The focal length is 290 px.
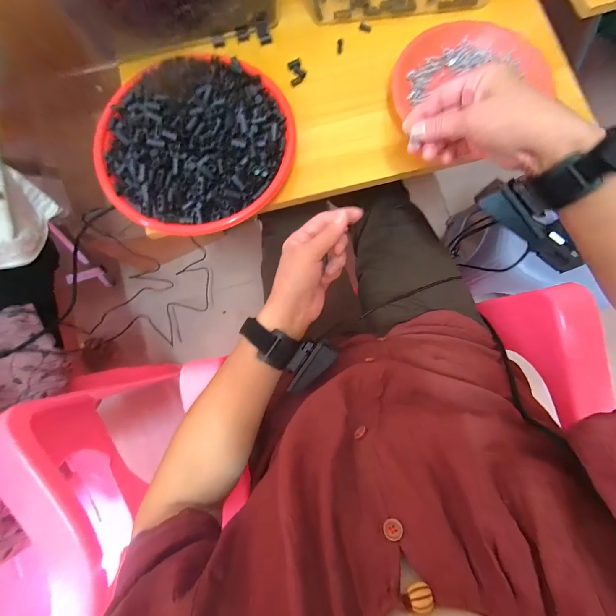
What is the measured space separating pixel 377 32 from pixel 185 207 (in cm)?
35.9

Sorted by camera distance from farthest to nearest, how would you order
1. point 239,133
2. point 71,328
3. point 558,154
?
point 71,328 > point 239,133 > point 558,154

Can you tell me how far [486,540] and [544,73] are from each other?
0.50m

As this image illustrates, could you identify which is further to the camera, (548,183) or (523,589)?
(548,183)

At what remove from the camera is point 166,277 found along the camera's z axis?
0.85 m

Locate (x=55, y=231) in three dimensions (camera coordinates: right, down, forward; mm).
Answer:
(-596, -182, 684)

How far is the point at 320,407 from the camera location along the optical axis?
0.904 feet

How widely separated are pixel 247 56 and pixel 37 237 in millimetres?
383

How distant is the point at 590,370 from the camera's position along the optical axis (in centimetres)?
33.1

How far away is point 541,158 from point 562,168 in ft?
0.06

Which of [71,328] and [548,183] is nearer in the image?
[548,183]

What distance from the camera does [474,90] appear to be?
0.839ft

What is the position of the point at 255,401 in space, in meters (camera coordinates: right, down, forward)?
(-0.052, 0.093, 0.287)

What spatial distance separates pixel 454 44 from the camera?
1.225 ft

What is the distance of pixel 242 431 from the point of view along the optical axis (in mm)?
282

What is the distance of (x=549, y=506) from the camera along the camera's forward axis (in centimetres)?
18.0

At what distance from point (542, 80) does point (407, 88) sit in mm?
161

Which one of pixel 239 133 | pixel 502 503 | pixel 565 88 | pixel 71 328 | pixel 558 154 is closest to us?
pixel 502 503

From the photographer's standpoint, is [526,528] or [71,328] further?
[71,328]

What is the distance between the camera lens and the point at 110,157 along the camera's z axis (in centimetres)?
34.4

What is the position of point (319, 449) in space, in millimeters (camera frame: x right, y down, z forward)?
(10, 119, 244)

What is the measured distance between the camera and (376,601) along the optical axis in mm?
167

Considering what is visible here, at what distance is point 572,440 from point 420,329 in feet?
0.63
